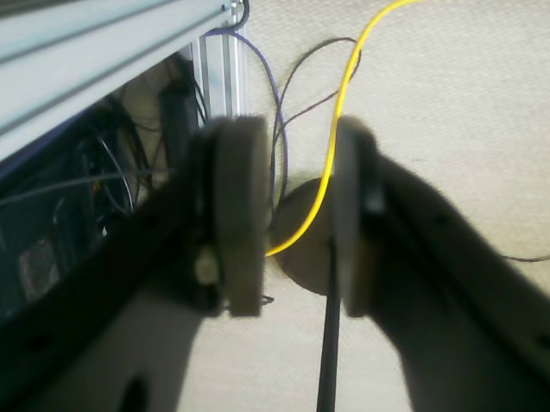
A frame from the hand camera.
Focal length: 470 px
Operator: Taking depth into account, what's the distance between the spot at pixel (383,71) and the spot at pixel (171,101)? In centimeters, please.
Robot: about 31.3 centimeters
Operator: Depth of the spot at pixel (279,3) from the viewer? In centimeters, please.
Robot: about 63.3 centimeters
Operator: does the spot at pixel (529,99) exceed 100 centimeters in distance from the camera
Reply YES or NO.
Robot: NO
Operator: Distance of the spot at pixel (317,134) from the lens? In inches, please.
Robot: about 29.0 inches
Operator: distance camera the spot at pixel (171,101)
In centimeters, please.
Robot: about 70.1 centimeters
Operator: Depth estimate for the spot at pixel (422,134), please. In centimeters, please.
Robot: about 69.7 centimeters
